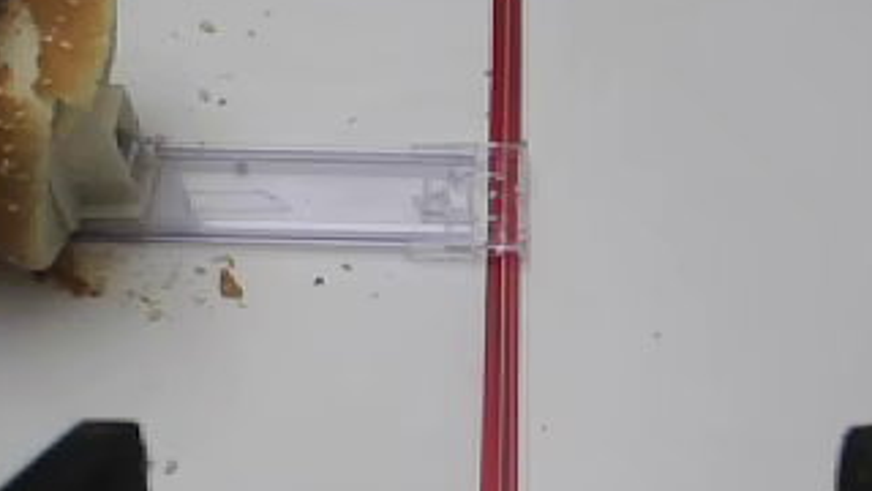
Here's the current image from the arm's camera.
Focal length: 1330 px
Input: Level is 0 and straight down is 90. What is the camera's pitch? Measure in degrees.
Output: 57
